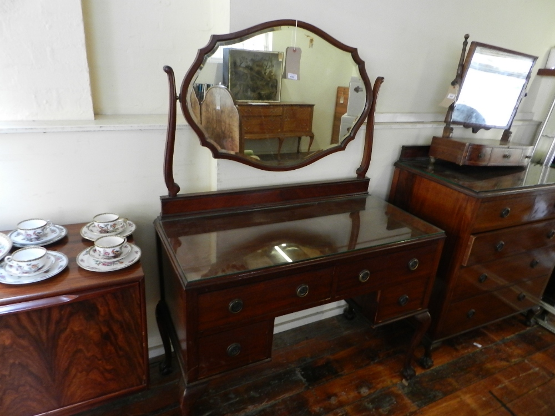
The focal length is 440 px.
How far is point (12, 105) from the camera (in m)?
1.404
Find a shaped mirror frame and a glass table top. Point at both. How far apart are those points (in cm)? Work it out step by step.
Shaped mirror frame: at (239, 153), depth ≈ 164.5 cm
Glass table top: at (286, 236), depth ≈ 152.8 cm
Offset across the image ≈ 34.4 cm
Depth offset = 164.5 − 152.8 = 11.7 cm
Total distance = √(offset across the image² + depth offset²) = √(34.4² + 11.7²) = 36.3 cm
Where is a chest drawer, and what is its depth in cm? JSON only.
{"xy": [263, 298], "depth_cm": 136.5}
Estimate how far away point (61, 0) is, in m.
1.370
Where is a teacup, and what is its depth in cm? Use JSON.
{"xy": [26, 259], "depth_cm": 124.0}
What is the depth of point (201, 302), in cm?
127.0
